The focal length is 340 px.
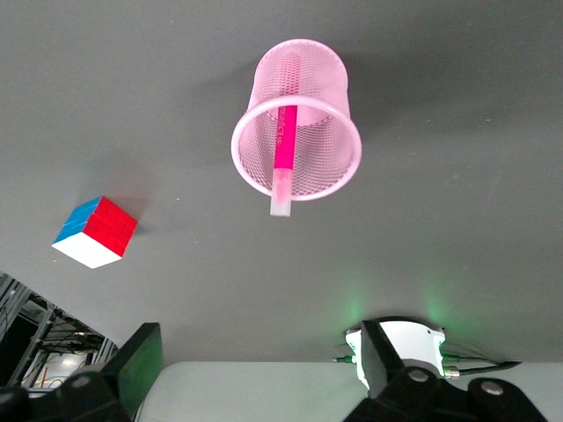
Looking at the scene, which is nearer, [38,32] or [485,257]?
[38,32]

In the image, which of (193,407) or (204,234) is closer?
(204,234)

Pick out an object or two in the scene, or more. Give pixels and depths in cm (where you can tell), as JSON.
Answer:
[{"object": "pink marker", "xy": [283, 149], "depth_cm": 25.4}, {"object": "pink cup", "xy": [296, 131]}]

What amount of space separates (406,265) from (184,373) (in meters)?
0.70

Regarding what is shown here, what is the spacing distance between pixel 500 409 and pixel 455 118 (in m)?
0.28

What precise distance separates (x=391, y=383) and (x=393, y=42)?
0.26 meters

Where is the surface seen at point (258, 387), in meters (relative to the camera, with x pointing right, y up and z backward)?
(-0.066, -0.434, -0.854)

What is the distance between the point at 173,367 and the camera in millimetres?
927

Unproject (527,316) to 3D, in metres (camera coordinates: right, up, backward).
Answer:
(0.425, -0.179, -0.591)

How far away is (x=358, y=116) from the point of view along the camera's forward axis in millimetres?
319

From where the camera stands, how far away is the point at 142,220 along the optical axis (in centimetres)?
46.1

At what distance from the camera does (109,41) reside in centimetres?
28.0

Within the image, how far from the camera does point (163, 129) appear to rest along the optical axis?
345 millimetres

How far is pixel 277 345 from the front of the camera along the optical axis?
77.6 cm

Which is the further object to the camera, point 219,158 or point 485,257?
point 485,257

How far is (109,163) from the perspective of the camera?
1.262 ft

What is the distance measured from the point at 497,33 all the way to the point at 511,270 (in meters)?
0.36

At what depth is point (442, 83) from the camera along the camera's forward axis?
28.9cm
